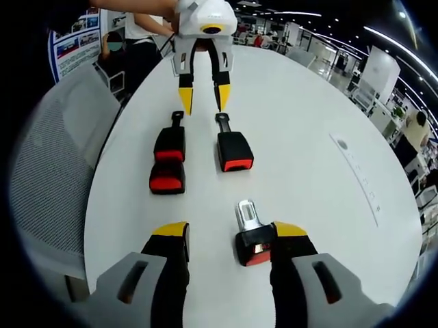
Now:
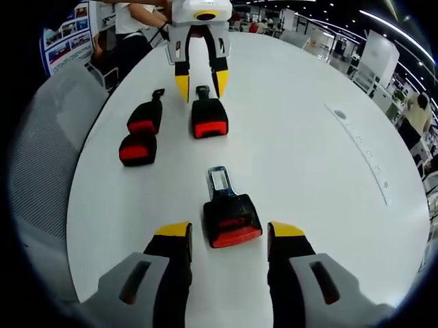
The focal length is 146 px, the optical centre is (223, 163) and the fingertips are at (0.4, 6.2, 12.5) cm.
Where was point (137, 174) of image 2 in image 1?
[167, 202]
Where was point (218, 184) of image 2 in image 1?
[247, 216]
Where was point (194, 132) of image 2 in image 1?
[222, 166]
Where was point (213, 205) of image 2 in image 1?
[244, 234]
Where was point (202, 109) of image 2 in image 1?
[229, 143]
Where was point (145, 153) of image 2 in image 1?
[178, 185]
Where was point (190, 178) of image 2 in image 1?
[220, 209]
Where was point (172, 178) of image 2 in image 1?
[203, 209]
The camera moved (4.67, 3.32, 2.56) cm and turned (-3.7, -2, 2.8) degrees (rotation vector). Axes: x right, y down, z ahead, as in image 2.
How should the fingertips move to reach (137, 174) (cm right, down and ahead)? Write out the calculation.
In image 1: (167, 202)
Lens distortion: too large to triangulate
Depth by eye ≈ 17.3 cm
Right of the camera ≈ -11.8 cm
Down from the camera ≈ 1.6 cm
From the fingertips = (right, down, depth) - fingertips = (-11.8, 1.6, 17.3) - (0.4, 6.2, 12.5) = (-12.2, -4.6, 4.8) cm
If I closed now, would that point be between the fingertips? no
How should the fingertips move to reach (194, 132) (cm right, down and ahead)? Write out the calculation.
In image 1: (222, 166)
Lens distortion: small
Corrected for the turn = (222, 166) rotated by (3.7, 2, -2.8) degrees = (227, 156)
Shift in x = 227 - 194 = 33 px
Pixels from centre = 227 - 223 = 4 px
Depth = (focal length * move right - pixels from centre * move ahead) / shift = (146 * 4.67 - 4 * 2.56) / 33 = (681.82 - 10.24) / 33 = 671.58 / 33 = 20.4 cm
Right of the camera ≈ -4.3 cm
Down from the camera ≈ -4.3 cm
From the fingertips = (right, down, depth) - fingertips = (-4.3, -4.3, 20.4) - (0.4, 6.2, 12.5) = (-4.7, -10.5, 7.9) cm
If I closed now, would that point be between the fingertips? no
